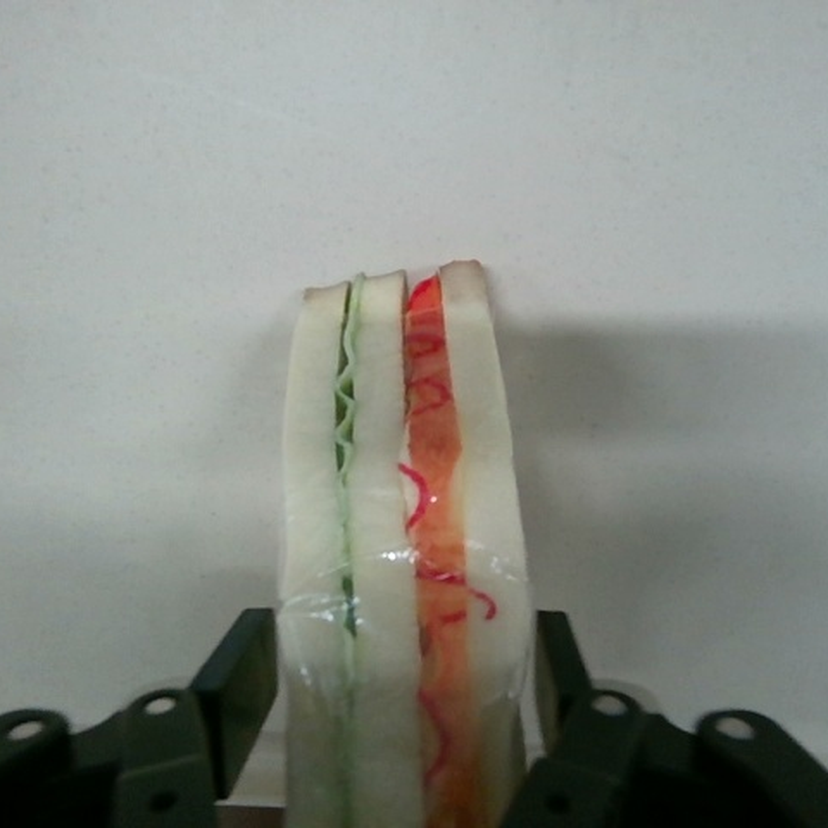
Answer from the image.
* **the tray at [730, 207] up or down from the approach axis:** up
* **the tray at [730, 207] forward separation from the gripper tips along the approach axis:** 0.9 inches
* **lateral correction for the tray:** right
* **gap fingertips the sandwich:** 2.0 inches
